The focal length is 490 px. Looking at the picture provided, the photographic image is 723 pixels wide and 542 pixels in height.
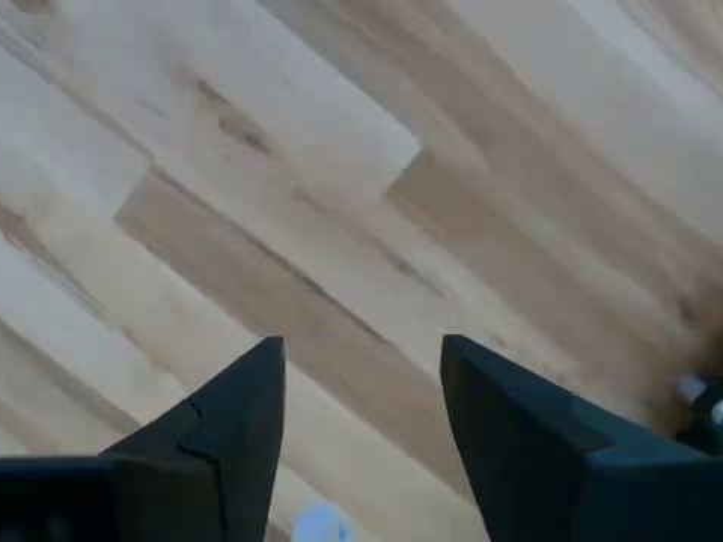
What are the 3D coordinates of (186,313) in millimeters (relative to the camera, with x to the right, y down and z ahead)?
(-96, 23, 260)

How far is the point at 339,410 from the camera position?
274 mm

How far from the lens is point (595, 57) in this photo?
235mm

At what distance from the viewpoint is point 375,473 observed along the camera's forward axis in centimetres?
28.3

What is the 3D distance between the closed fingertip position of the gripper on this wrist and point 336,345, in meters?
0.16

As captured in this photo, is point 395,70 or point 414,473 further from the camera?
point 414,473

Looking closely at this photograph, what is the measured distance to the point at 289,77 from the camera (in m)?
0.23

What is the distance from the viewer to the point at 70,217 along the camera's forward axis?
24.7 cm

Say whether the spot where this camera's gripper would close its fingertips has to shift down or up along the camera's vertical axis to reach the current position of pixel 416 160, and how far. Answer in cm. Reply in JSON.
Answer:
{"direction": "up", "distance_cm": 7.3}

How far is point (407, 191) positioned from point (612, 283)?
0.12 m

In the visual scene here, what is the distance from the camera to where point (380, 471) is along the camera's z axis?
11.14 inches

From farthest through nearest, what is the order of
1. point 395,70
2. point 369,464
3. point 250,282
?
point 369,464, point 250,282, point 395,70

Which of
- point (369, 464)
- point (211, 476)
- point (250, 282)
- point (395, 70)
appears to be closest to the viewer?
point (211, 476)

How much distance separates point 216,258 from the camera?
9.97 inches

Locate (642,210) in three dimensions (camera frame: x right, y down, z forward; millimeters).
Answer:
(138, -30, 252)

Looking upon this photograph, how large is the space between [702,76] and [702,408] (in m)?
0.16

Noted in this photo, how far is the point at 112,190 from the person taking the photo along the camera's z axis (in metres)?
0.24

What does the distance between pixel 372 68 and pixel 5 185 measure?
0.658ft

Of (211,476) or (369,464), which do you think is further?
(369,464)

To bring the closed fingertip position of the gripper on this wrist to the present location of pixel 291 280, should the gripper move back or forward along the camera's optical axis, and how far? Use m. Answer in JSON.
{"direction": "forward", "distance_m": 0.147}

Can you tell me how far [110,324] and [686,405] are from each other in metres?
0.32

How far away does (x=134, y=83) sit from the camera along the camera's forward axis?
23.3cm

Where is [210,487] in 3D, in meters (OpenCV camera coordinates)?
(-0.017, 0.025, 0.054)

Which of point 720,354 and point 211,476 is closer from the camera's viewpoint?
point 211,476

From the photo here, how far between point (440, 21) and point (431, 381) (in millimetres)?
181

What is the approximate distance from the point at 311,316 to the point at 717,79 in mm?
224

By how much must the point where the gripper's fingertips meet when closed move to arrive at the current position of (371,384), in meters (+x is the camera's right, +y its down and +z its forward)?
(0.003, 0.044, 0.161)
